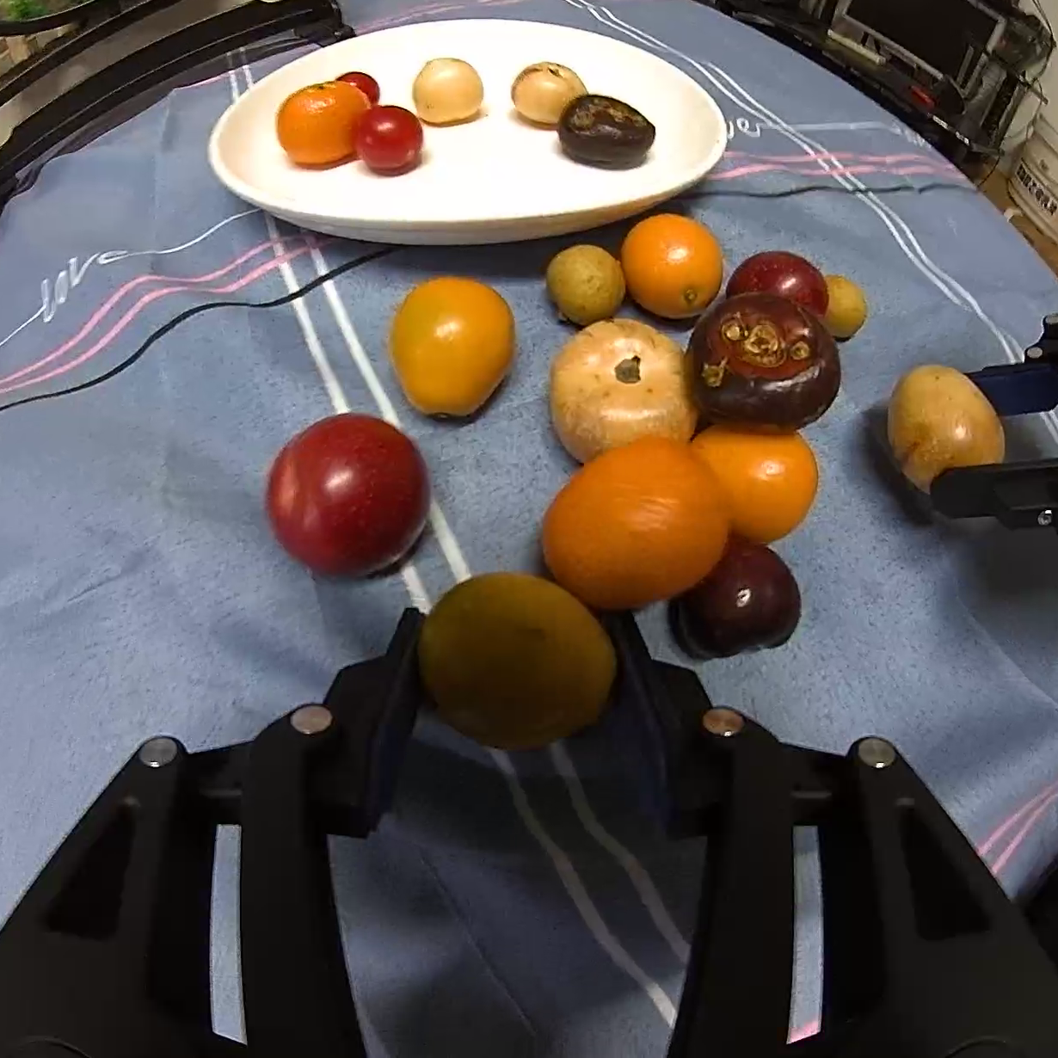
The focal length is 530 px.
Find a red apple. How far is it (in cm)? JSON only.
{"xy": [350, 481], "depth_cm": 11.3}
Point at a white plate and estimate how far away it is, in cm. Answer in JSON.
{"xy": [494, 178], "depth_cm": 20.6}
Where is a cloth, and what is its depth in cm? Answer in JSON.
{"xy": [87, 586], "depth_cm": 12.8}
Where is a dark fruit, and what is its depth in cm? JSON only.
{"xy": [761, 360], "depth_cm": 11.7}
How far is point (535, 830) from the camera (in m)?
0.11
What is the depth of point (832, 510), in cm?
14.9
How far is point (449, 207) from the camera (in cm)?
19.6
